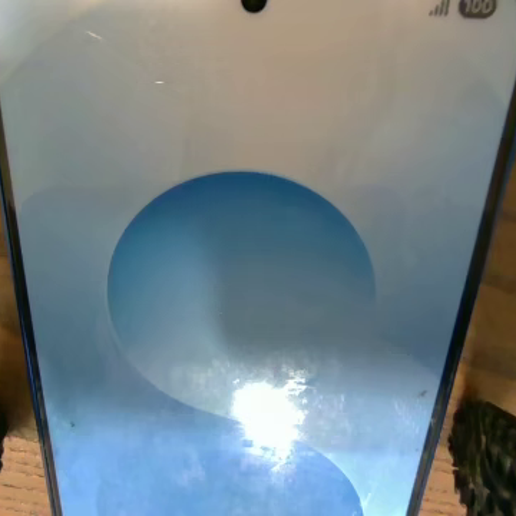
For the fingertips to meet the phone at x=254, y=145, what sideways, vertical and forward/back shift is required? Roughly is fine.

0.00 metres right, 0.06 metres up, 0.00 metres back

